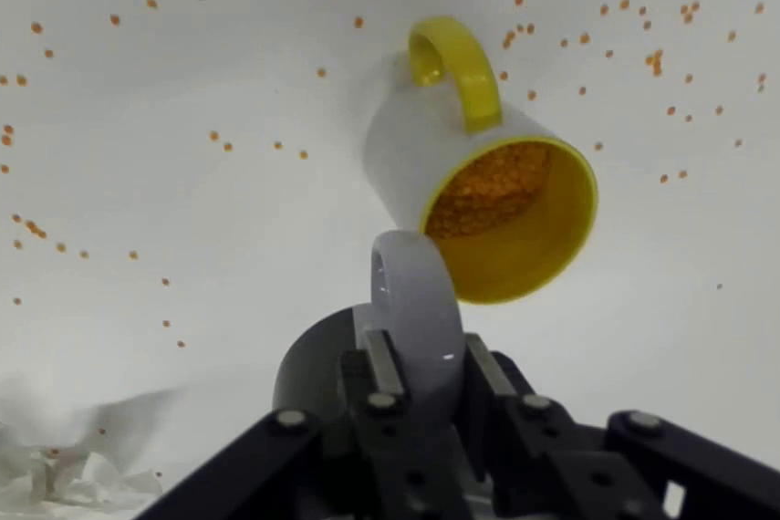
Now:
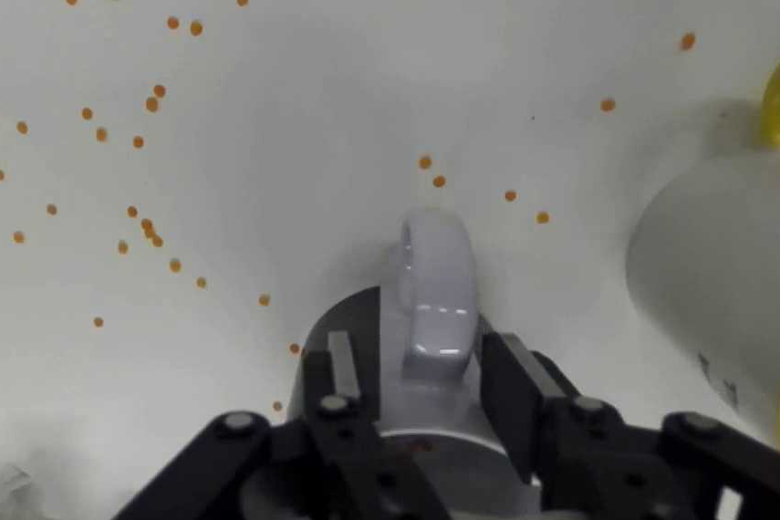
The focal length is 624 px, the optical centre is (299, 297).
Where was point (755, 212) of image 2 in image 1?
[408, 141]
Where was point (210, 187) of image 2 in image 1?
[70, 189]
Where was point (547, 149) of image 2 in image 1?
[293, 111]
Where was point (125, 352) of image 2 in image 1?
[44, 317]
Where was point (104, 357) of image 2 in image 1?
[30, 324]
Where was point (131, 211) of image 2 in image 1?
[17, 219]
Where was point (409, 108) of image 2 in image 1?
[193, 105]
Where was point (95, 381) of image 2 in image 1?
[29, 343]
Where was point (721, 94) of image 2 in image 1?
[390, 53]
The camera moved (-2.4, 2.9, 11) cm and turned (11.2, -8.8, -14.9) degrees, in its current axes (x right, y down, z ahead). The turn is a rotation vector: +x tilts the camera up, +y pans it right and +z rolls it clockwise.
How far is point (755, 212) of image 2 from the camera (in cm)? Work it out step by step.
Same point in image 1: (408, 141)
Lens distortion: small
Without the rotation = (408, 141) rotated by (-11.2, 8.8, 14.9) degrees = (527, 307)
Parallax in x = 527 - 755 = -228 px
Pixels from centre = 527 - 299 = 228 px
Depth = (focal length · move right - pixels from centre · move ahead) / parallax = (624 · (-2.4) - 228 · 11) / (-228) = (-1497.6 - 2508) / (-228) = -4005.6 / (-228) = 17.6 cm
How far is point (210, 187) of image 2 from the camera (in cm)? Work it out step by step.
Same point in image 1: (70, 189)
Lens distortion: small
Without the rotation = (70, 189) rotated by (-11.2, 8.8, 14.9) degrees = (194, 273)
Parallax in y = 273 - 187 = 86 px
Pixels from centre = 273 - 297 = -24 px
Depth = (focal length · move down - pixels from centre · move ahead) / parallax = (624 · 2.9 - (-24) · 11) / 86 = (1809.6 - (-264)) / 86 = 2073.6 / 86 = 24.1 cm
